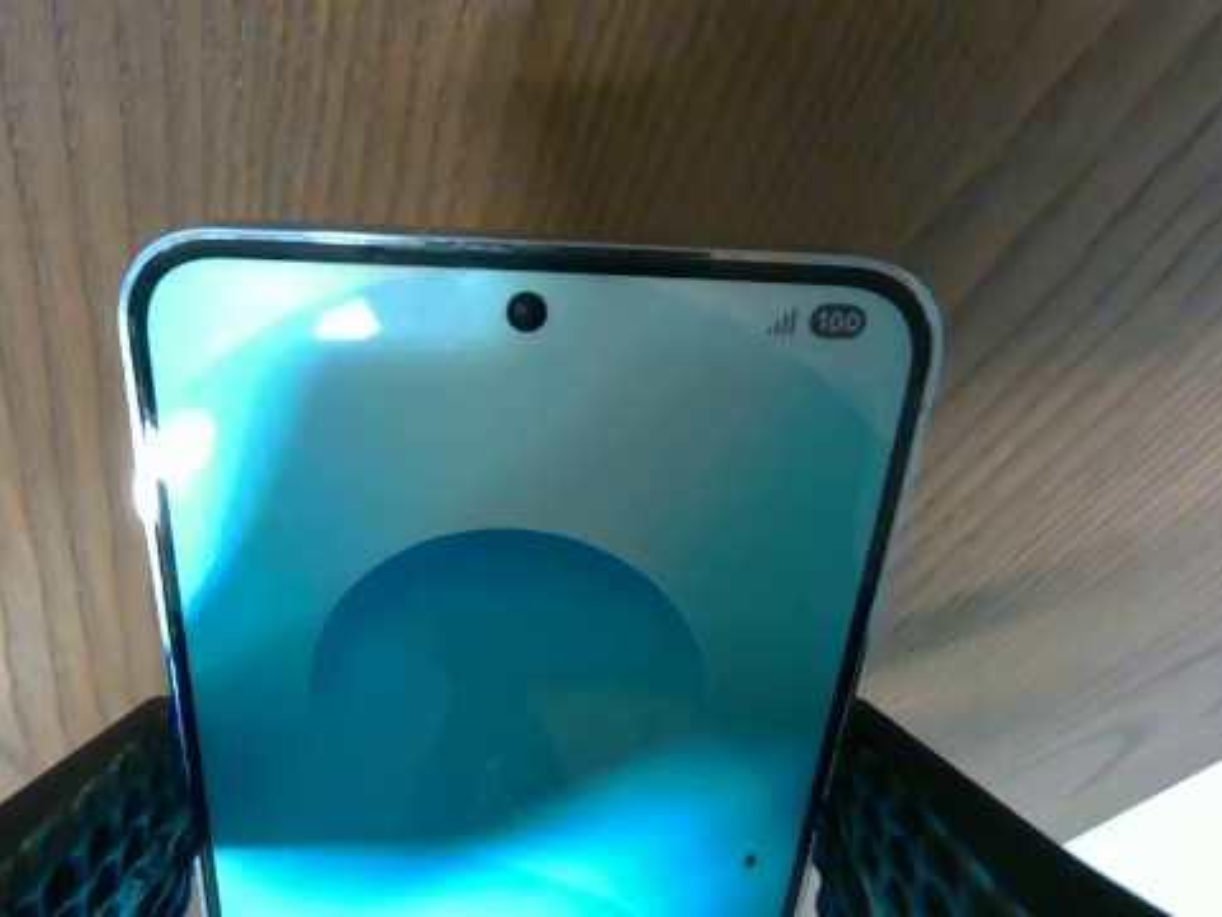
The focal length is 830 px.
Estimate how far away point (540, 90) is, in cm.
11.8
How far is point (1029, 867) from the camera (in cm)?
6.0
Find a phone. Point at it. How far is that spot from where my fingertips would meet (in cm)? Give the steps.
Where the fingertips would meet: at (484, 754), depth ≈ 9.5 cm
Phone: at (528, 459), depth ≈ 7.9 cm
Forward = object depth - fingertip depth = 7.9 - 9.5 = -1.6 cm
Right of the fingertips ≈ 0.4 cm
Down from the fingertips ≈ -3.4 cm
Straight-line distance = sqrt(forward^2 + right^2 + down^2) = sqrt((-1.6)^2 + 0.4^2 + (-3.4)^2) = 3.8 cm
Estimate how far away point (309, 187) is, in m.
0.12
